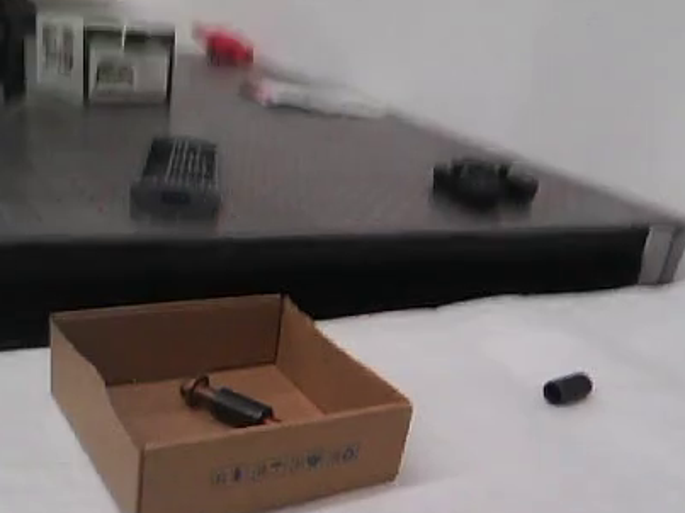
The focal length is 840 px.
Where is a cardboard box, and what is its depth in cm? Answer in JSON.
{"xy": [276, 478], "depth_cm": 40.3}
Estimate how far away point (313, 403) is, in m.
0.521
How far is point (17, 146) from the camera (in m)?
0.744
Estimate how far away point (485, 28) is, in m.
1.116
